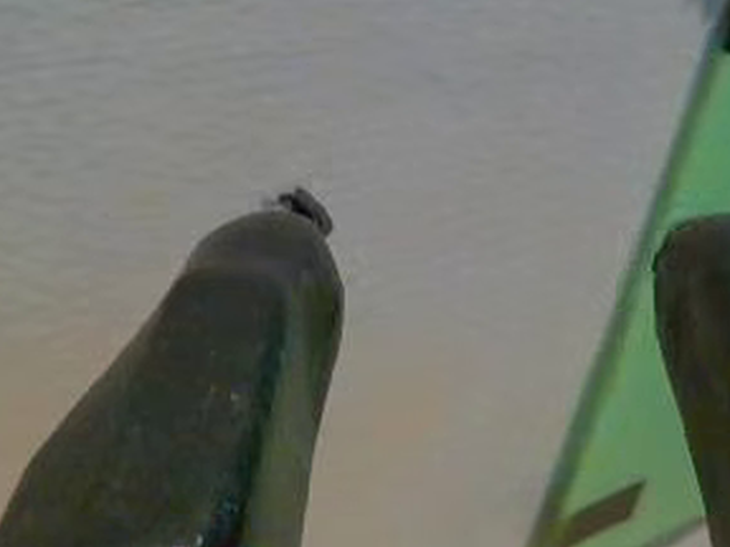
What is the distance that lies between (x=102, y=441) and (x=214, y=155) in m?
0.106

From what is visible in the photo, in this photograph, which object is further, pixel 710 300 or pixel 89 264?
pixel 89 264

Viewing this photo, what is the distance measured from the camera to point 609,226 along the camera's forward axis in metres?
0.232

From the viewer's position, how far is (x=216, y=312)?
0.076m

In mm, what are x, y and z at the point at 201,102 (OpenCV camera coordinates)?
(-25, -27, 160)

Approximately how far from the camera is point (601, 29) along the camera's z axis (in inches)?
7.59

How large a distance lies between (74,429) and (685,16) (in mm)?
169

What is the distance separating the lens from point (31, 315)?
170mm

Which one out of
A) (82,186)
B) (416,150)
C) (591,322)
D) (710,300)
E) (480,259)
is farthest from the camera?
(591,322)

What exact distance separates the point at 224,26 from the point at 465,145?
59 millimetres

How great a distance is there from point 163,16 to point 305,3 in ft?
0.075

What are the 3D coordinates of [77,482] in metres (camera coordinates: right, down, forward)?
(-0.017, 0.012, 0.064)

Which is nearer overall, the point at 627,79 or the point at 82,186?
the point at 82,186

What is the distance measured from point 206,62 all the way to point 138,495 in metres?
0.104

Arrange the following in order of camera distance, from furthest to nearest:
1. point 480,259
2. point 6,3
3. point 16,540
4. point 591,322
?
point 591,322 → point 480,259 → point 6,3 → point 16,540

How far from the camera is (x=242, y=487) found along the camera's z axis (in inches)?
2.54

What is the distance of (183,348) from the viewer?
0.072m

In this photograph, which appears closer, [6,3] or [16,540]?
[16,540]

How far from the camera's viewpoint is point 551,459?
0.925ft

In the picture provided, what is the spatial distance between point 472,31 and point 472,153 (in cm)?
2.7

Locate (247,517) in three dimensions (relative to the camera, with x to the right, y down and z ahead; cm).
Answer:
(-0.7, 1.5, 6.4)

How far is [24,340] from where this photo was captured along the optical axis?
17.2cm

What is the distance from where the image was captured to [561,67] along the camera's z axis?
0.194 meters
